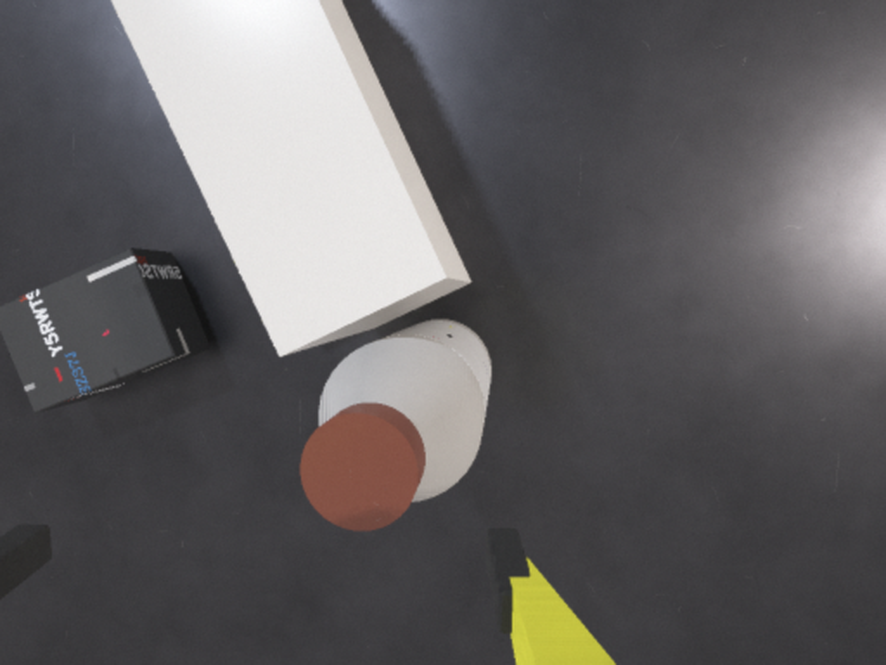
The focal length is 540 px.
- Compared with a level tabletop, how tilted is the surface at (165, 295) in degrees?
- 90 degrees.
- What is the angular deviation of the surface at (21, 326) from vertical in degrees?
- 90 degrees.
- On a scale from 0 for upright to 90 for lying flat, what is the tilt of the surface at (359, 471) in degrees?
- 90 degrees.
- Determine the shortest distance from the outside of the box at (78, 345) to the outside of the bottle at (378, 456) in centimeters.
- 11 cm.
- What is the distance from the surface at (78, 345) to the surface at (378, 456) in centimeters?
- 24 cm.
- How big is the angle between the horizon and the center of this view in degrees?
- 82 degrees.
